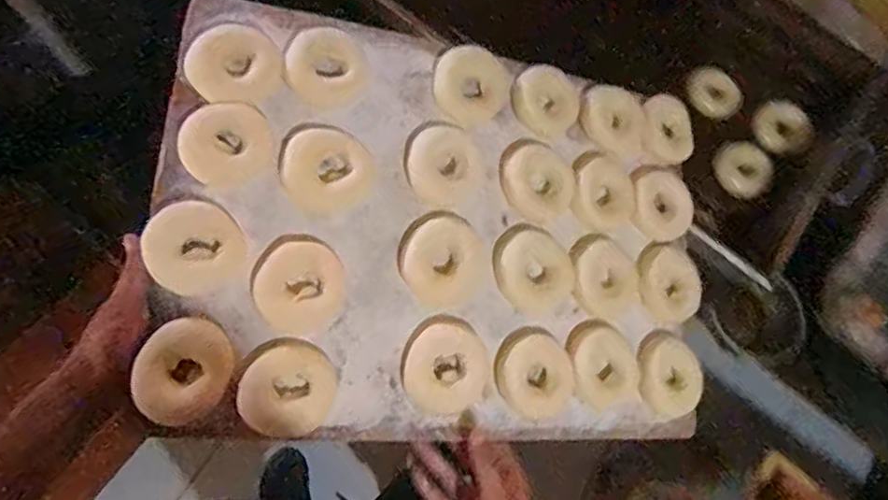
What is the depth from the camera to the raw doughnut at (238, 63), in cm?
59.3
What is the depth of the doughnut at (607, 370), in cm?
67.6
